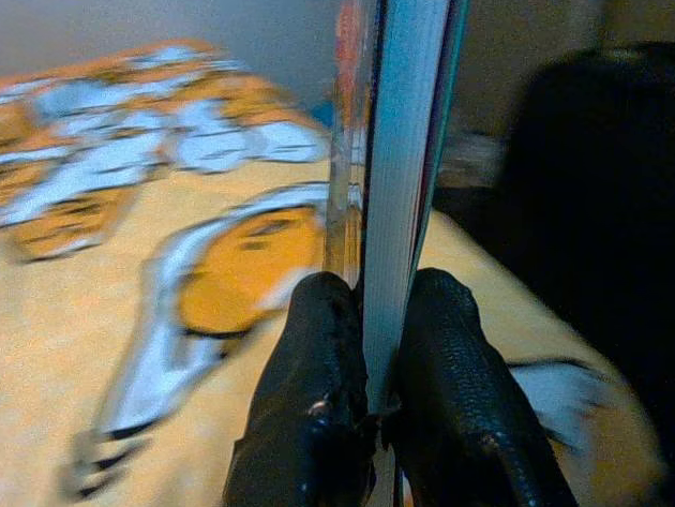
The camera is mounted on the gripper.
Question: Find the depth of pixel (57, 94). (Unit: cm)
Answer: Pixel (57, 94) sits about 81.6 cm away.

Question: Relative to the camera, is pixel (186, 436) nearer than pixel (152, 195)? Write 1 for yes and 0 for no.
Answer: 1

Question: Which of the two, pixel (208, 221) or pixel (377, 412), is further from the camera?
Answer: The more distant is pixel (208, 221).

